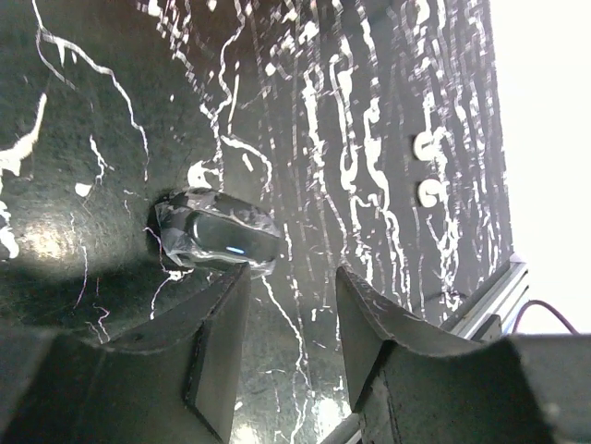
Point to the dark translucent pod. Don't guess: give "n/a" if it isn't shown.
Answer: (216, 236)
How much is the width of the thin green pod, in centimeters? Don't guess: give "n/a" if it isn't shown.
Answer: n/a
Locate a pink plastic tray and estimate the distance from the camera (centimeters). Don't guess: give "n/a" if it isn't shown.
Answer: n/a
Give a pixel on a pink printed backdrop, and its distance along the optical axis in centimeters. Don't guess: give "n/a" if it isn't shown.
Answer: n/a
